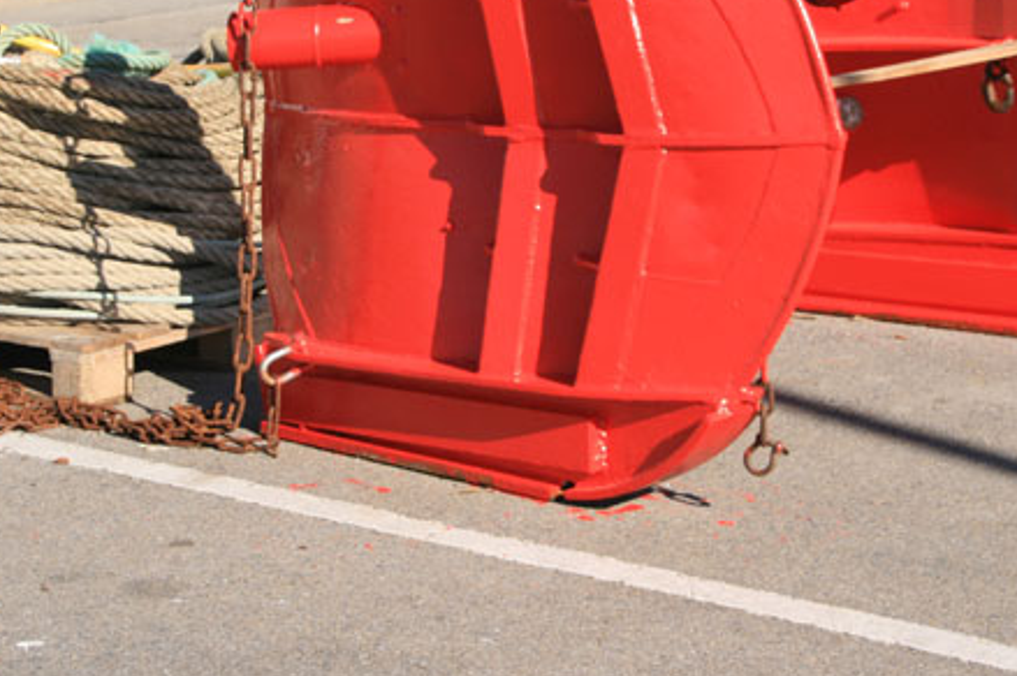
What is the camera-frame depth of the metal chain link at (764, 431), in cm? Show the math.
Edges: (767, 376), (747, 473)
Physical size parallel to the image plane: about 22.9 cm
Size in pixels = sqrt((767 - 747)^2 + (473 - 376)^2) = 99 px
Focal length: about 2150 px
Distance = focal length * physical size / size in pixels = 2150 * 22.9 / 99 = 497.3 cm
